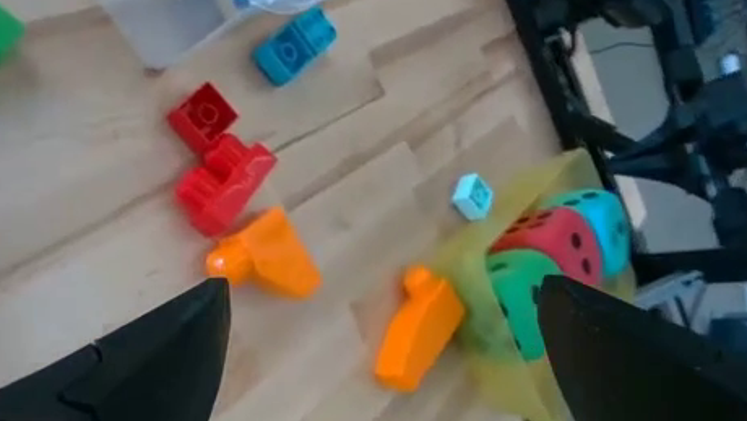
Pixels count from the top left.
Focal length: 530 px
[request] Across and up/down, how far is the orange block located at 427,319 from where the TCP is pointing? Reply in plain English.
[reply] Aiming the tool tip at the orange block located at 427,319 without moving forward requires 0.060 m right and 0.179 m down.
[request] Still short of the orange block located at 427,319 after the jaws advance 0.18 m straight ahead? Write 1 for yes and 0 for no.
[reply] 1
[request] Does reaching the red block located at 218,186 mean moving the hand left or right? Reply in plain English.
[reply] To grasp the red block located at 218,186, the jaws have to slide left.
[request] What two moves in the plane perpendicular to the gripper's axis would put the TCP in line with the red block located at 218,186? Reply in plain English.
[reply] To line the gripper up with the red block located at 218,186 in its own frame, it should move 0.088 m left and 0.047 m down.
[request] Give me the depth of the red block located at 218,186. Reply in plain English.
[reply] Seen from the camera, the red block located at 218,186 lies at a depth of 0.333 m.
